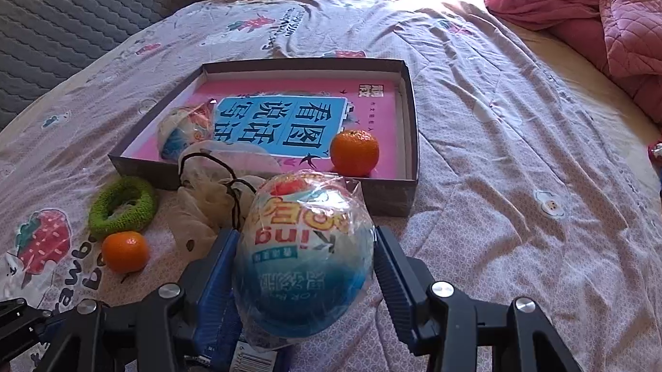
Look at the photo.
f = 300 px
Q1. Is the glossy plastic-wrapped blue-and-white ball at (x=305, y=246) too wide to fit between the fingers when they open to 0.03 metres?
A1. yes

Q2. In the camera's frame, what displacement brings the glossy plastic-wrapped blue-and-white ball at (x=305, y=246) to where the blue snack packet at (x=260, y=370) is? Give left/right, up/down and forward/back. In m, please. Use signs: + is right and down and forward.
A2. -0.024, 0.082, 0.032

